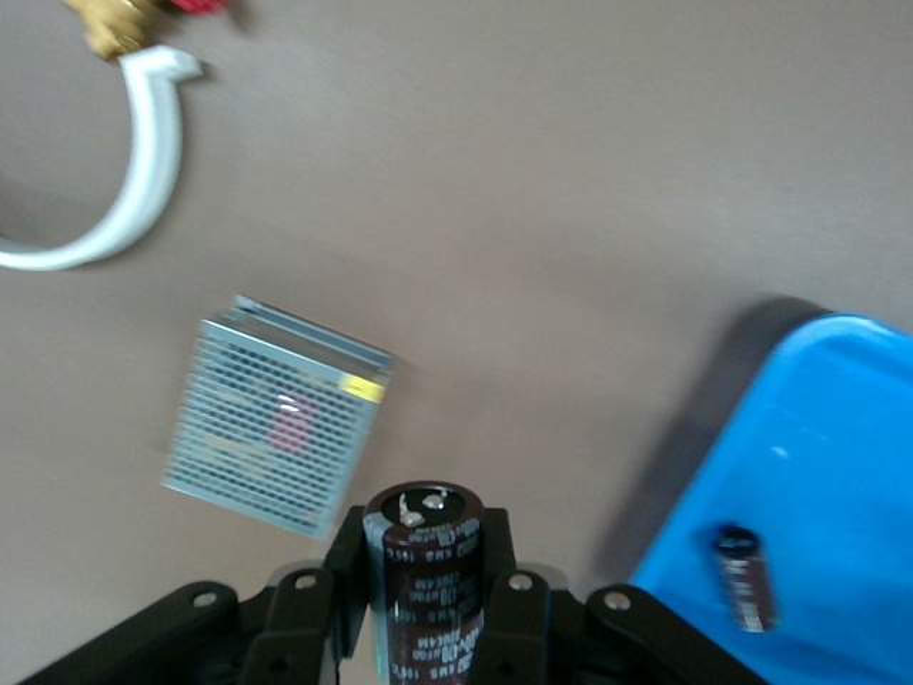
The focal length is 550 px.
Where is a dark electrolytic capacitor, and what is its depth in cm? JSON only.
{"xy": [739, 555], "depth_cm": 34.2}
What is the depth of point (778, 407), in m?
0.333
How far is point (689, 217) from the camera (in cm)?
30.5
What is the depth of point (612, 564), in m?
0.374
